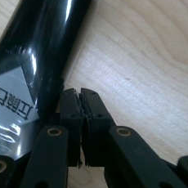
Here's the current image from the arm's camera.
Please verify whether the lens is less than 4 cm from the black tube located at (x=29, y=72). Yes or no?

No.

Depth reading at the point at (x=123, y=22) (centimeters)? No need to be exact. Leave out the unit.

12

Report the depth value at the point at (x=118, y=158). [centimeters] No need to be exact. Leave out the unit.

6

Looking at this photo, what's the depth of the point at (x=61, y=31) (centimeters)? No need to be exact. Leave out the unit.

8

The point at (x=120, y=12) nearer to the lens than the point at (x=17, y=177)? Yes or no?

No.

